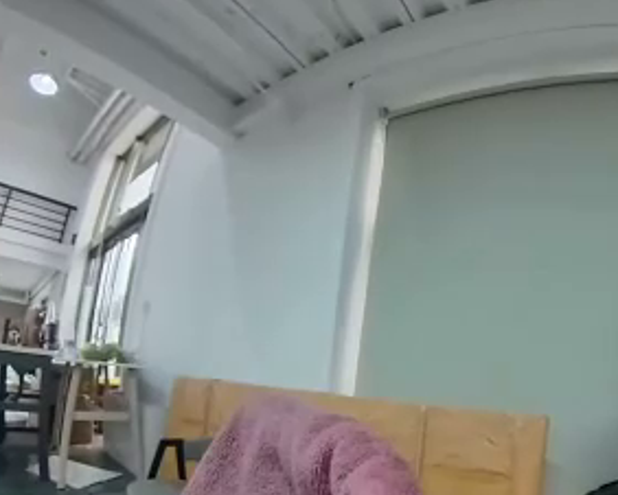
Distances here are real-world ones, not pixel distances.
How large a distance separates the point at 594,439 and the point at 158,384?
8.685 ft

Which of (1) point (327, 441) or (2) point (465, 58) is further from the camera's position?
(2) point (465, 58)

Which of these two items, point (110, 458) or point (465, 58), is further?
point (110, 458)

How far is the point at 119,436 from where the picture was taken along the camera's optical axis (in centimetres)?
210.6

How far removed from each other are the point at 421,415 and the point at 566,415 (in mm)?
552

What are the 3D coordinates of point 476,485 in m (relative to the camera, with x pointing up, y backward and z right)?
(-0.719, -0.743, 0.505)

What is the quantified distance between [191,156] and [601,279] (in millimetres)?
3227

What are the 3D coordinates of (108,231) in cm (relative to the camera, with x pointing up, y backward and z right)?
(39.8, -517.5, -311.4)

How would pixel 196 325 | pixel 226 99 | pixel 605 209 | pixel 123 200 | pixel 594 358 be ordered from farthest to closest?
pixel 123 200 > pixel 226 99 > pixel 196 325 > pixel 605 209 > pixel 594 358

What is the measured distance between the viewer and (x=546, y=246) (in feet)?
3.682

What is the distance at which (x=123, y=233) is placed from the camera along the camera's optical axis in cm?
481.8

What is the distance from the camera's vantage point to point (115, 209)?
218.87 inches

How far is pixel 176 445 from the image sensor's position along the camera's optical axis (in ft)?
4.568

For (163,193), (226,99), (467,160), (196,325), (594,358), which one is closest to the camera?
(594,358)

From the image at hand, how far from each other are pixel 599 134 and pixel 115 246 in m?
5.597

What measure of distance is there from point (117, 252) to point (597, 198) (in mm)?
5384

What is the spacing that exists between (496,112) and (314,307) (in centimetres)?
132.5

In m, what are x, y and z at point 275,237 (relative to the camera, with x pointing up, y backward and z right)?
(0.056, -1.906, -0.186)

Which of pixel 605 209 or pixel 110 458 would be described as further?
pixel 110 458

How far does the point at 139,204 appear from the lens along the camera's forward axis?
14.787 feet

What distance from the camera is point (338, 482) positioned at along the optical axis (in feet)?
0.288

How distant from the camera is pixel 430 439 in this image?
0.907 metres

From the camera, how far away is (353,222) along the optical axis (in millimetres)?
1646
